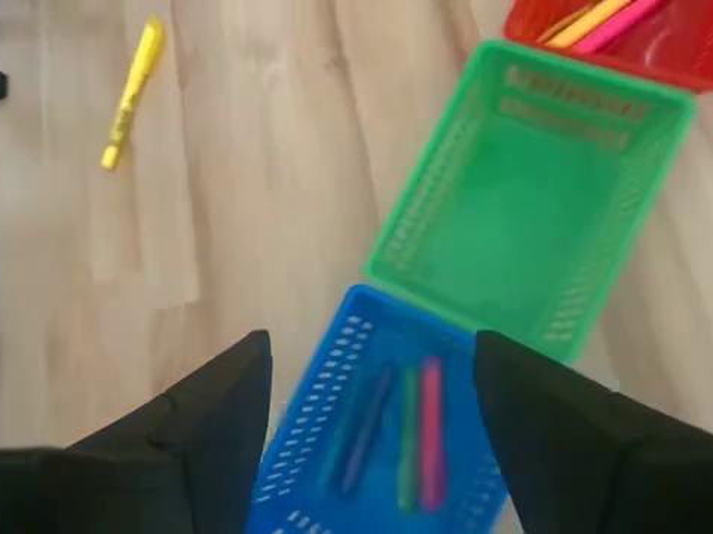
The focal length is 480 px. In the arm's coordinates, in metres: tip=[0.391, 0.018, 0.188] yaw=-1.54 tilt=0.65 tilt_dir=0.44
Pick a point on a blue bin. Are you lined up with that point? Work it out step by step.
Blue bin: pixel (382, 331)
Going straight down, the gripper lands at: (440, 371)
Offset right in the picture ≈ -0.035 m
Offset up in the picture ≈ 0.025 m
Picture right, in the arm's axes = (cos(yaw), sin(yaw)) = (cos(-1.54), sin(-1.54)) = (0.031, -1.000)
Picture up, in the arm's axes = (-sin(yaw), cos(yaw)) = (1.000, 0.031)
Move = offset right * picture right + offset up * picture up = -0.035 * (0.031, -1.000) + 0.025 * (1.000, 0.031) = (0.024, 0.036) m
Goal = tip + move = (0.391, 0.018) + (0.024, 0.036) = (0.415, 0.054) m
Length of the move = sqrt(0.024^2 + 0.036^2) = 0.043 m
Lined up (within 0.02 m)? 0.043 >= 0.02, so no
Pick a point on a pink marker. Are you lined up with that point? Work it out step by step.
Pink marker: pixel (620, 22)
Going straight down, the gripper lands at: (440, 371)
Offset right in the picture ≈ 0.121 m
Offset up in the picture ≈ 0.210 m
Picture right, in the arm's axes = (cos(yaw), sin(yaw)) = (cos(-1.54), sin(-1.54)) = (0.031, -1.000)
Picture up, in the arm's axes = (-sin(yaw), cos(yaw)) = (1.000, 0.031)
Move = offset right * picture right + offset up * picture up = 0.121 * (0.031, -1.000) + 0.210 * (1.000, 0.031) = (0.214, -0.114) m
Goal = tip + move = (0.391, 0.018) + (0.214, -0.114) = (0.605, -0.096) m
Length of the move = sqrt(0.214^2 + (-0.114)^2) = 0.242 m
Lined up (within 0.02 m)? 0.242 >= 0.02, so no
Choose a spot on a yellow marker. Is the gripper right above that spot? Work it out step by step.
Yellow marker: pixel (150, 42)
Going straight down, the gripper lands at: (440, 371)
Offset right in the picture ≈ -0.223 m
Offset up in the picture ≈ 0.270 m
Picture right, in the arm's axes = (cos(yaw), sin(yaw)) = (cos(-1.54), sin(-1.54)) = (0.031, -1.000)
Picture up, in the arm's axes = (-sin(yaw), cos(yaw)) = (1.000, 0.031)
Move = offset right * picture right + offset up * picture up = -0.223 * (0.031, -1.000) + 0.270 * (1.000, 0.031) = (0.263, 0.231) m
Goal = tip + move = (0.391, 0.018) + (0.263, 0.231) = (0.654, 0.249) m
Length of the move = sqrt(0.263^2 + 0.231^2) = 0.350 m
Lined up (within 0.02 m)? 0.350 >= 0.02, so no
